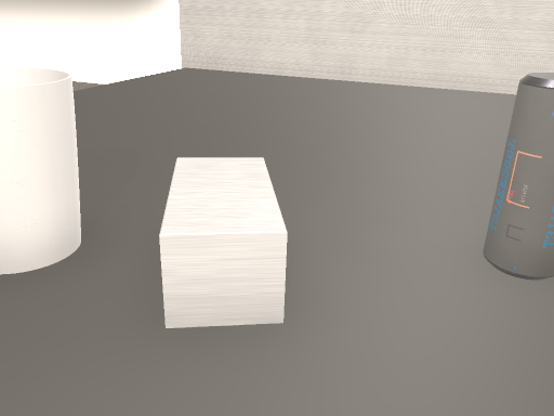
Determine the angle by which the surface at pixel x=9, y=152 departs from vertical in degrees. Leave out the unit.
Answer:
3
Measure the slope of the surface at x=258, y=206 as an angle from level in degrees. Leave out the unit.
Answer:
0
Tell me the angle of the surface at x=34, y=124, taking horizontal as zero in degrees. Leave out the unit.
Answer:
87
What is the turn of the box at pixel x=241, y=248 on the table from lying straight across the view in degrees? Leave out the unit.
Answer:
83
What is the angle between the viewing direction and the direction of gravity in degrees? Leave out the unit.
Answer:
67
